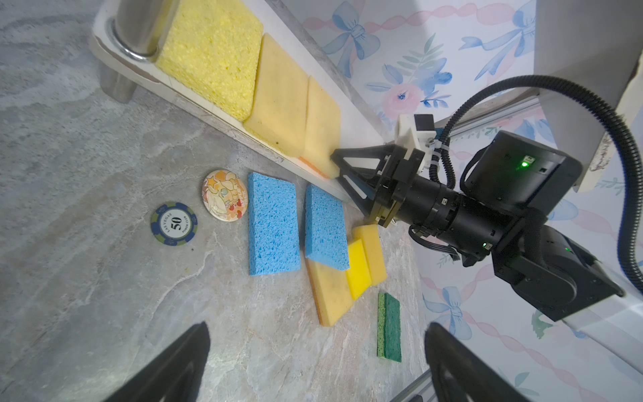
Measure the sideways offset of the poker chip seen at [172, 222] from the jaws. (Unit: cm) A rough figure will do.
left 14 centimetres
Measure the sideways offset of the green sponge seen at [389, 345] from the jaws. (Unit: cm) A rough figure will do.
right 15 centimetres
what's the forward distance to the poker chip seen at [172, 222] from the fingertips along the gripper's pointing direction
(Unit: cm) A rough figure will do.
13 centimetres
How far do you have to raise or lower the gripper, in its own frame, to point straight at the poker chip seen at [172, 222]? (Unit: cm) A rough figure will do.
down 2 centimetres
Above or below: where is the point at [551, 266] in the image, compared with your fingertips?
above
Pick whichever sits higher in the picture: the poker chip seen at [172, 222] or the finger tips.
the poker chip seen at [172, 222]
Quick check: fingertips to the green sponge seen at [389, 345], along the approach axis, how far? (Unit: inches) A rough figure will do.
9 inches
